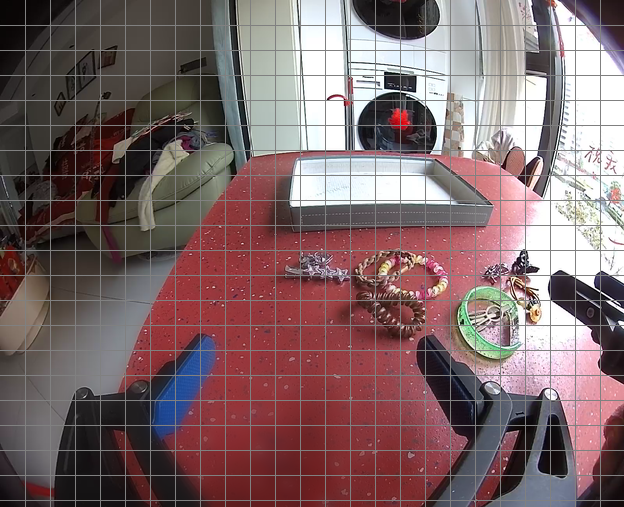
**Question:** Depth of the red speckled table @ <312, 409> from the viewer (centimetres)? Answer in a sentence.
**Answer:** The distance from the camera to the red speckled table @ <312, 409> is 14.3 cm.

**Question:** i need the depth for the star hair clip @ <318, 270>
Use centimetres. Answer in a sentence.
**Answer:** The distance from the camera to the star hair clip @ <318, 270> is 23.2 cm.

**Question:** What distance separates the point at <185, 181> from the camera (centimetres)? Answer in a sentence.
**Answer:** Along the camera's viewing axis, the point at <185, 181> is 85.3 cm out.

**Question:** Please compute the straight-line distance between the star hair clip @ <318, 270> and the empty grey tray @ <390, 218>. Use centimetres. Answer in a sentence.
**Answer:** The star hair clip @ <318, 270> and the empty grey tray @ <390, 218> are 12.3 cm apart.

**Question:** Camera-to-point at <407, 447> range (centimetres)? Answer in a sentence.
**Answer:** The depth of the point at <407, 447> is 11.5 cm.

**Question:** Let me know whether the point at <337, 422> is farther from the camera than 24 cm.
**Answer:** nope

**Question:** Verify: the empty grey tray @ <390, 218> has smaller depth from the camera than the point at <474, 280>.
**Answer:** nope

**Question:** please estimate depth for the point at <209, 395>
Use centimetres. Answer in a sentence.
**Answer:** The distance between the lens and the point at <209, 395> is 15.2 cm.

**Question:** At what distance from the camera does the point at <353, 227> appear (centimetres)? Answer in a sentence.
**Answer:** From where the picture was taken, the point at <353, 227> is about 29.5 cm away.

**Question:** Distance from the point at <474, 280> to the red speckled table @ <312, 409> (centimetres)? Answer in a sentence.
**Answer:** In the real scene, the red speckled table @ <312, 409> and the point at <474, 280> are separated by 20.7 cm, point to point.

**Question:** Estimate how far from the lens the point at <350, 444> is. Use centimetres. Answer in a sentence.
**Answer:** In this image, the depth of the point at <350, 444> is roughly 12.2 cm.

